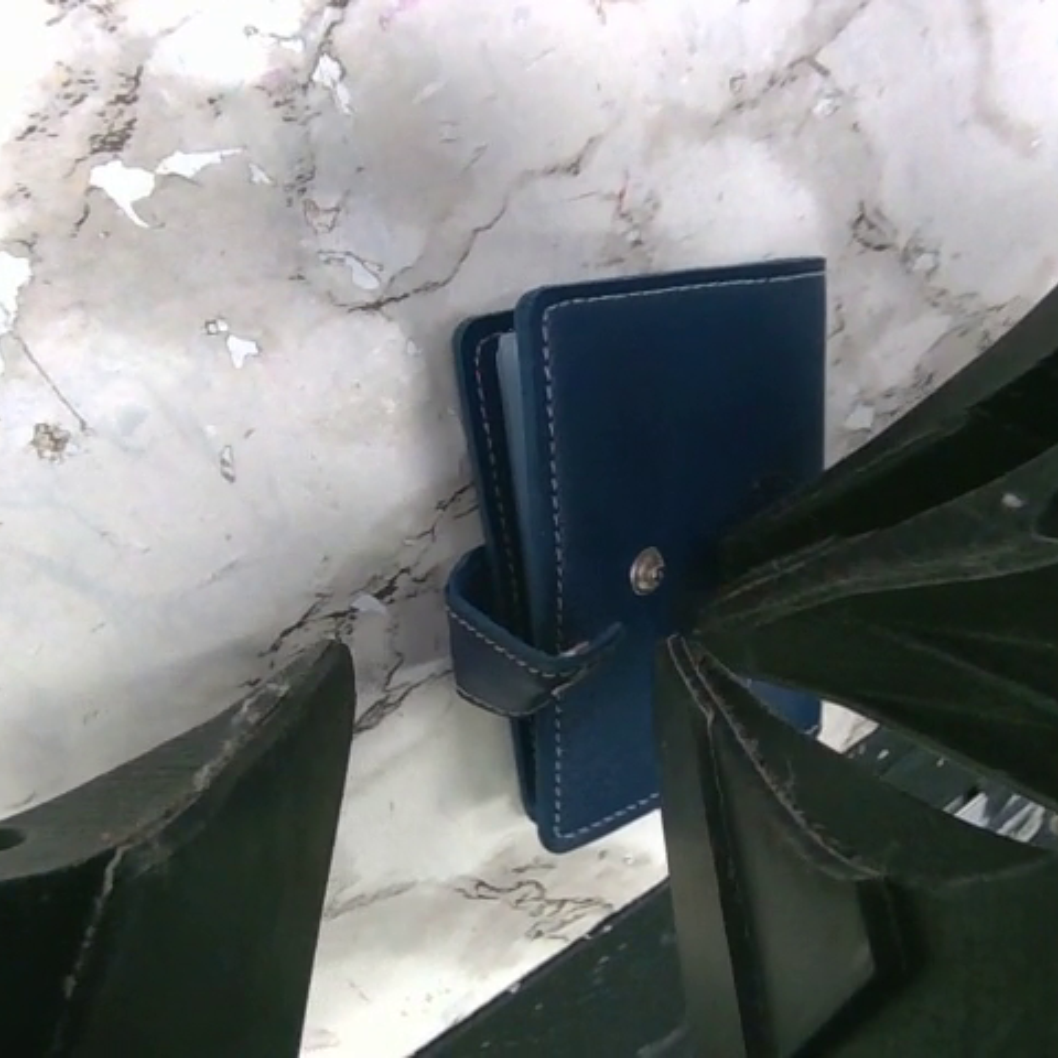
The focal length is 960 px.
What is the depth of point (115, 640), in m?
0.15
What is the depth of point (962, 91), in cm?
20.7
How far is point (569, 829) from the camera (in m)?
0.18
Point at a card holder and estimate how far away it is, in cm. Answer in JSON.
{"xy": [644, 413], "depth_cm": 16.1}
